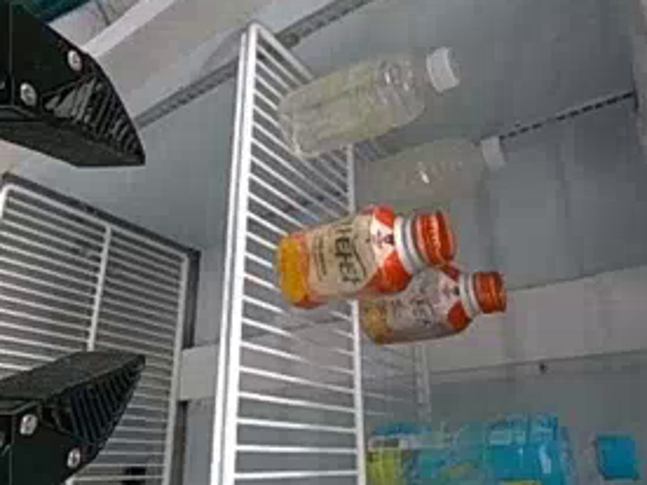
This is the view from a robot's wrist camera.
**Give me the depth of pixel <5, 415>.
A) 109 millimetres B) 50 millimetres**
A

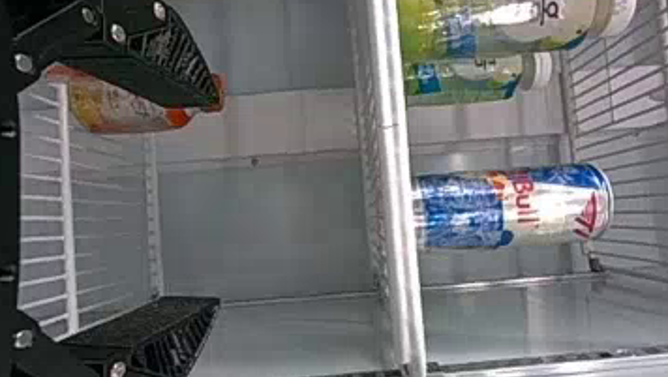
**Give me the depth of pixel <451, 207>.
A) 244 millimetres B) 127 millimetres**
A

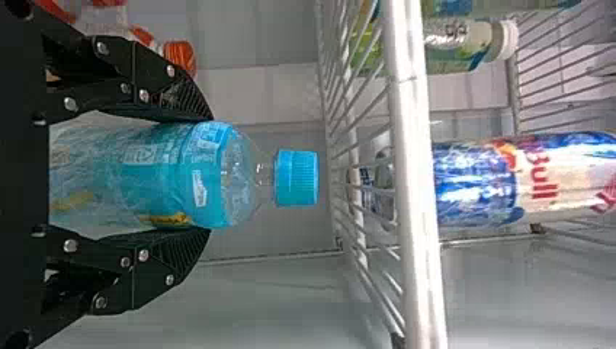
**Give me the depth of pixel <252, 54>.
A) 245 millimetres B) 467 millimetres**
B

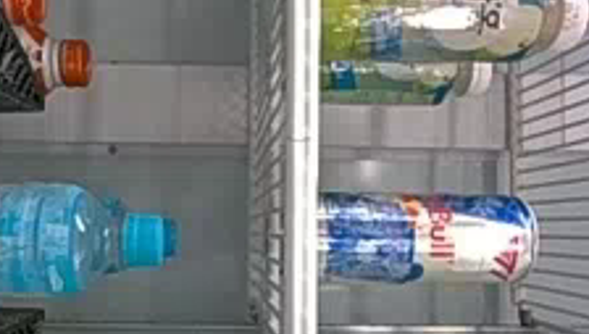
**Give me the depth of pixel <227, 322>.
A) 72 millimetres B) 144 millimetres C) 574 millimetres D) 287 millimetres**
C

